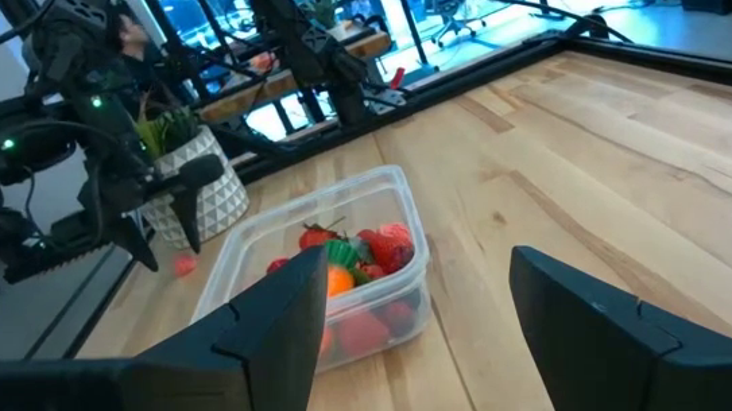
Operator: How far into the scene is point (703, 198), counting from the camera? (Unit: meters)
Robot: 0.307 m.
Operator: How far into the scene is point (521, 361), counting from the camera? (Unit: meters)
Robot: 0.259 m.
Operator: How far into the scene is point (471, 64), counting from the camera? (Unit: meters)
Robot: 0.769 m.
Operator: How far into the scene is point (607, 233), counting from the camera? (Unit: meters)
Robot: 0.318 m.
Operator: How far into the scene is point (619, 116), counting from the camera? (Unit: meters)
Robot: 0.456 m.
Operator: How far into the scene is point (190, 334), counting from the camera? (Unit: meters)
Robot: 0.063 m.
